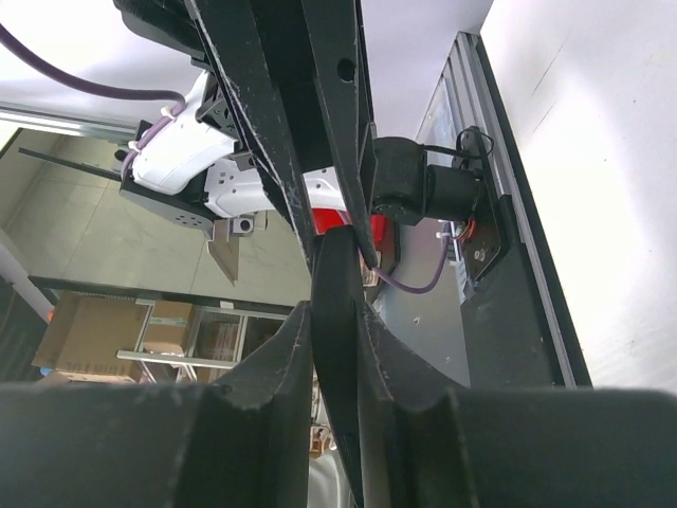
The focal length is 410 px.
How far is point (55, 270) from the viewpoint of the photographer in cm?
263.1

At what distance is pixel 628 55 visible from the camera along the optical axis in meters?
0.287

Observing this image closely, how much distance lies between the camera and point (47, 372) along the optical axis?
7.974ft

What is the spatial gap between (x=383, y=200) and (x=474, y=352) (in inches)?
7.55

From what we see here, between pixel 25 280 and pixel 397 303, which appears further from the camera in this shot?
pixel 25 280

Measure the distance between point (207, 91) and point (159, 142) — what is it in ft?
0.333

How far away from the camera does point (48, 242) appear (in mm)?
2700

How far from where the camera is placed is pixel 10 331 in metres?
2.675

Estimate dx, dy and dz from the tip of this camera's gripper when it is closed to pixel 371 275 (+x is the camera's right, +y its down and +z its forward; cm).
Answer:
(6.9, 1.7, 72.5)

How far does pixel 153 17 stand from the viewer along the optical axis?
9.39 inches

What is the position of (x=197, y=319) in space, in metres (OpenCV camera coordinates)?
(-0.936, 0.392, 2.708)

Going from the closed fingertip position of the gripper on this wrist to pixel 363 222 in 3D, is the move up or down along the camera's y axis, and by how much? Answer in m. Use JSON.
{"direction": "up", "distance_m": 0.032}

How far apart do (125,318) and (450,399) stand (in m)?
2.934

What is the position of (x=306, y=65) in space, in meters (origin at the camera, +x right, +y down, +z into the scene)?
(-0.014, -0.080, 0.169)

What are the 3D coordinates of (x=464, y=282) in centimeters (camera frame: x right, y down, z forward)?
(15.0, 2.7, 49.3)

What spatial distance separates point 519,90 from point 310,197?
0.250m

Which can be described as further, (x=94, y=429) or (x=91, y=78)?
(x=91, y=78)

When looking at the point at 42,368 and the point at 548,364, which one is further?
the point at 42,368

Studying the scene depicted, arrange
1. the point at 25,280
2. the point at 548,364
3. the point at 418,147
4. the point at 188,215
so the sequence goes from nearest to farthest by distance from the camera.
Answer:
1. the point at 548,364
2. the point at 418,147
3. the point at 188,215
4. the point at 25,280

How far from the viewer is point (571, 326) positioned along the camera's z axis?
0.311 meters

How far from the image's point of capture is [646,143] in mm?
262

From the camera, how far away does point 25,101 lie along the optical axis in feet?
2.518

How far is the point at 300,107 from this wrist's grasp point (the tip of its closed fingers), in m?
0.089

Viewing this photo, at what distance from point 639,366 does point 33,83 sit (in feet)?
3.135

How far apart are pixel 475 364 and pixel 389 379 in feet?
1.298

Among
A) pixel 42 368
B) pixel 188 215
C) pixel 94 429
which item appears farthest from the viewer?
pixel 42 368

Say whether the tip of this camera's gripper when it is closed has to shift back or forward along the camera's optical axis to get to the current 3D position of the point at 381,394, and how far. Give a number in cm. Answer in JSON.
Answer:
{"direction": "back", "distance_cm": 8.2}
